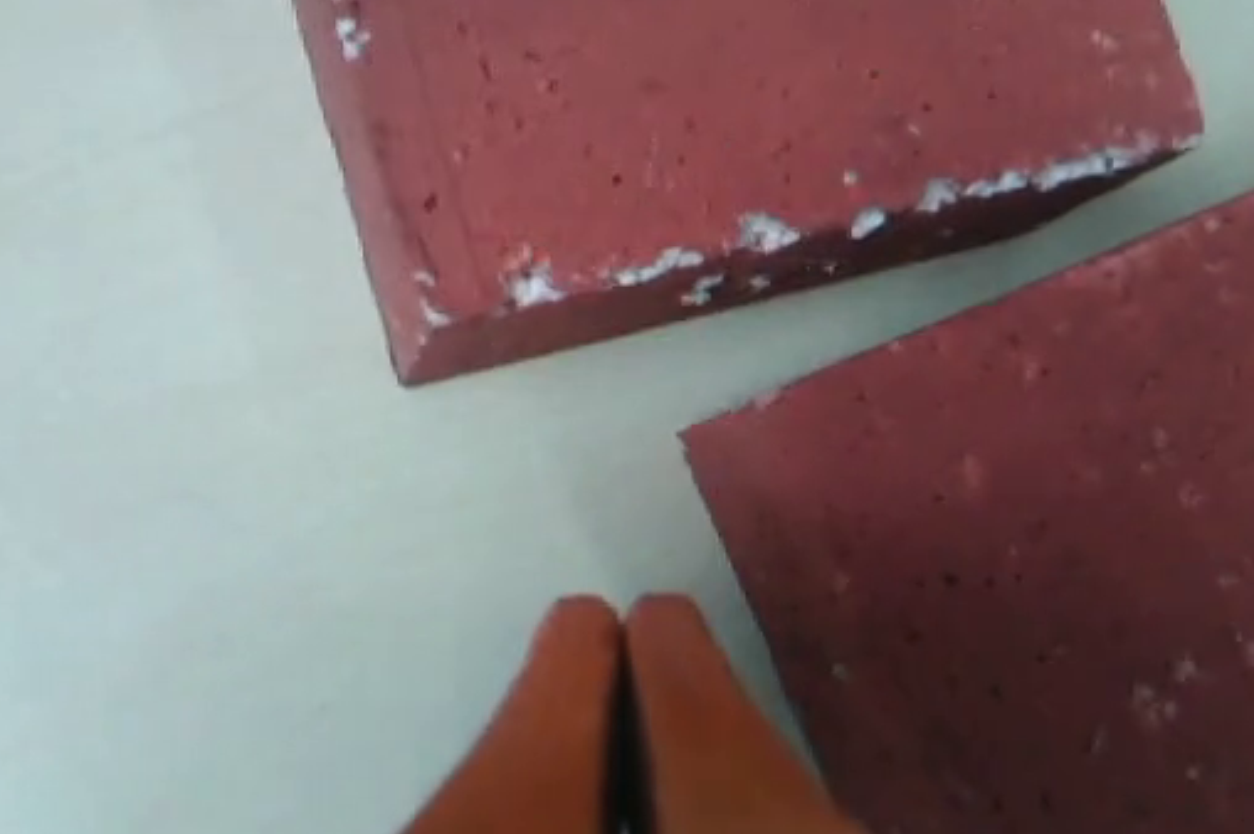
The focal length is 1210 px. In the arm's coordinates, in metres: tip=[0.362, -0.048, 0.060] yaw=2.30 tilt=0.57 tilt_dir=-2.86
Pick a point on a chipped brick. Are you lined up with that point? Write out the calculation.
Chipped brick: pixel (736, 55)
Where the gripper would land: (488, 637)
Offset right in the picture ~ 0.024 m
Offset up in the picture ~ 0.081 m
Picture right, in the arm's axes = (cos(yaw), sin(yaw)) = (cos(2.30), sin(2.30)) = (-0.666, 0.746)
Picture up, in the arm's axes = (-sin(yaw), cos(yaw)) = (-0.746, -0.666)
Move = offset right * picture right + offset up * picture up = 0.024 * (-0.666, 0.746) + 0.081 * (-0.746, -0.666) = (-0.076, -0.036) m
Target = tip + move = (0.362, -0.048) + (-0.076, -0.036) = (0.286, -0.084) m
Distance to move = sqrt((-0.076)**2 + (-0.036)**2) = 0.084 m
Lined up (within 0.02 m)? 0.084 >= 0.02, so no
